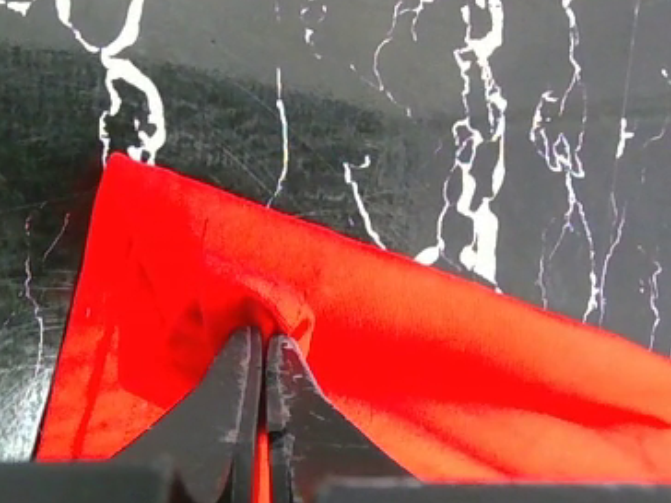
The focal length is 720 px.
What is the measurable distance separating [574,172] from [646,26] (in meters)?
0.071

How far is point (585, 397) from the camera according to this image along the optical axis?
30.2 cm

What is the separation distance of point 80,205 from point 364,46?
108mm

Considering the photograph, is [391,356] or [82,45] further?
[391,356]

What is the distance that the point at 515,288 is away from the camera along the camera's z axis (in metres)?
0.290

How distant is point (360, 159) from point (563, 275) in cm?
10.8

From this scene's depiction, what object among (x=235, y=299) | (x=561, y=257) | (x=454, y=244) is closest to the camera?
(x=235, y=299)

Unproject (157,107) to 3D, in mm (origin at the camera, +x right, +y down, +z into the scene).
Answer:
(-53, -43, 211)

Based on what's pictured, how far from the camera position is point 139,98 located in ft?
0.681

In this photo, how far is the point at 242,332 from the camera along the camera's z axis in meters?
0.142

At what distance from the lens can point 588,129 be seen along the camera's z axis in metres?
0.300

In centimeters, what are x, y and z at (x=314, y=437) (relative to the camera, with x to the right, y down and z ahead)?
(-0.3, 2.3, 9.0)

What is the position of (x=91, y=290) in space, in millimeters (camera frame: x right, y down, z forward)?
(-71, 11, 203)

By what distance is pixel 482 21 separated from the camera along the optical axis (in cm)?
26.7

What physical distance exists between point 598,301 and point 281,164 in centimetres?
16.0

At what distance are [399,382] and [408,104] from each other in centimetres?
9.8

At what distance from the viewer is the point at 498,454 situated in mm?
281

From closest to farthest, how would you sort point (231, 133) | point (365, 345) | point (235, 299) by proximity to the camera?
point (235, 299)
point (231, 133)
point (365, 345)

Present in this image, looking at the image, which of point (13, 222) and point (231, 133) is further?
point (231, 133)

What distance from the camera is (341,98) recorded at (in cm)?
24.2

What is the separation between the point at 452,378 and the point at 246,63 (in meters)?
0.134

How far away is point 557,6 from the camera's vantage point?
284mm

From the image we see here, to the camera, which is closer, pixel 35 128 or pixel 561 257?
pixel 35 128
